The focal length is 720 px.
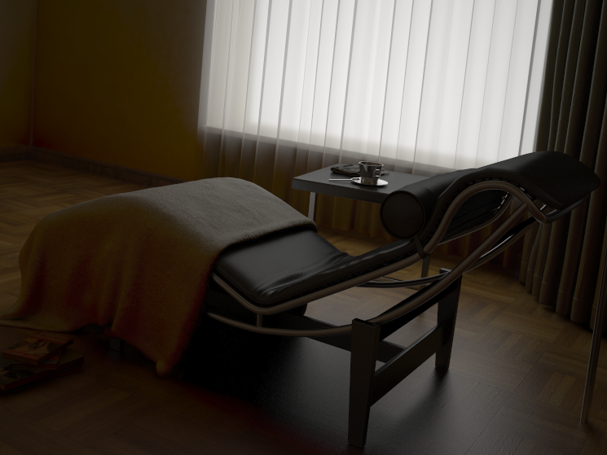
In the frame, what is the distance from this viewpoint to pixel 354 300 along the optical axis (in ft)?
10.1

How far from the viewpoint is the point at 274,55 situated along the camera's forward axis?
4.12 meters

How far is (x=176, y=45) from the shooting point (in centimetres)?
461

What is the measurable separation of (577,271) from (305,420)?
4.91 ft

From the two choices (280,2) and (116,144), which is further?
(116,144)

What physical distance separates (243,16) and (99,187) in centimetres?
150

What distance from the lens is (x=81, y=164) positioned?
17.2ft

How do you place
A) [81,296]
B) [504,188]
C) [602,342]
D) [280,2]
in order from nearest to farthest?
1. [504,188]
2. [81,296]
3. [602,342]
4. [280,2]

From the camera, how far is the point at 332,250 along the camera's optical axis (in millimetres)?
2563

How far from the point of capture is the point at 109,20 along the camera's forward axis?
4898 millimetres

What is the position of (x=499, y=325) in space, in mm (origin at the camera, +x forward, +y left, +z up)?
(2927, -789, -392)

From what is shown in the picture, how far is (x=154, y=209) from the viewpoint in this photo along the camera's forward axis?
7.53 feet

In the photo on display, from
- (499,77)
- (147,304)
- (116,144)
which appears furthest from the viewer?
(116,144)

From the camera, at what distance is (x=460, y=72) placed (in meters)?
3.56

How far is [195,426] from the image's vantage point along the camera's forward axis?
2.03 metres

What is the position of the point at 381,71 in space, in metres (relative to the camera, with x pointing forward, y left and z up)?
(3.78, -0.42, 0.84)

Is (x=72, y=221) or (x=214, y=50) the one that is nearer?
(x=72, y=221)

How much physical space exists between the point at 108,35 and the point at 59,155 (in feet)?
3.31

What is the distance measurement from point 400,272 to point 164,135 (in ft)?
6.76

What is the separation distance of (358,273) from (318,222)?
2.17 meters

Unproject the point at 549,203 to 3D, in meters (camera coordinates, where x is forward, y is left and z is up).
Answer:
(1.63, -0.57, 0.06)

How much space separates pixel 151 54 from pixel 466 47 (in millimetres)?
2221

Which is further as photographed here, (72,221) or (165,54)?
(165,54)
